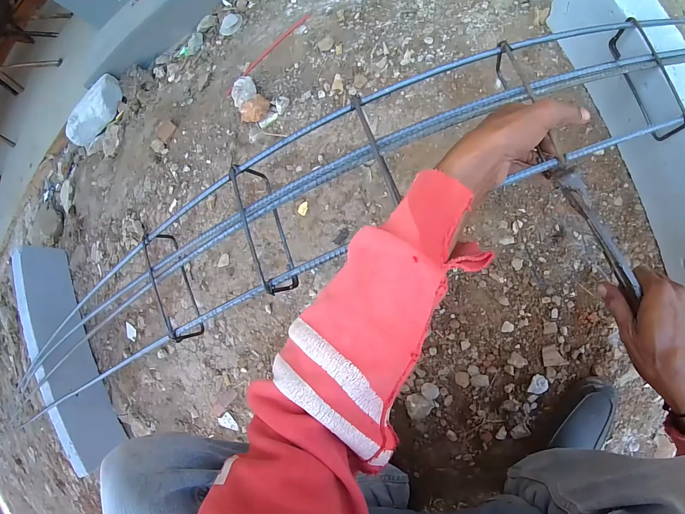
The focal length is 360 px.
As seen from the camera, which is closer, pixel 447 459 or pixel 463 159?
pixel 463 159

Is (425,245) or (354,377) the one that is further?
(425,245)

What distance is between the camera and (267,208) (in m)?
0.37

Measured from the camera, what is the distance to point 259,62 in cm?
67.1

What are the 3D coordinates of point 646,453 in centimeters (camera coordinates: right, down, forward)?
(52.0, 36.4, 40.4)

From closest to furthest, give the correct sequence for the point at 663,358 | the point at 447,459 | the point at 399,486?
the point at 663,358 → the point at 399,486 → the point at 447,459

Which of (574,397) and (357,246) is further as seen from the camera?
(574,397)

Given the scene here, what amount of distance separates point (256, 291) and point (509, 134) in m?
0.28

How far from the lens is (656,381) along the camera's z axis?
204mm

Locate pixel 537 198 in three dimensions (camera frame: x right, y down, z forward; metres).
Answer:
(0.287, -0.092, 0.480)

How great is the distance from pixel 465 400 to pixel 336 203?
0.38 metres

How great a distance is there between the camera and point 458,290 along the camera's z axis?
52.6 cm

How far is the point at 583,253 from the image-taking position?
0.46 m

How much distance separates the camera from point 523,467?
40.3 cm

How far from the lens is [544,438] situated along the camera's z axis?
1.524ft

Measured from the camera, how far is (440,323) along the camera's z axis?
1.736 ft

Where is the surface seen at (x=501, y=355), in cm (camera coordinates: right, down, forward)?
(23.6, 15.1, 49.5)

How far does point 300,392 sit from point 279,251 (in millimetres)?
436

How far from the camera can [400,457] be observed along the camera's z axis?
553mm

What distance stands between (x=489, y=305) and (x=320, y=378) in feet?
1.21

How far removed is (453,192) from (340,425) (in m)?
0.18

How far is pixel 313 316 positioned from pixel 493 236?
0.36 metres

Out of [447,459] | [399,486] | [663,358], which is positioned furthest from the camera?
[447,459]
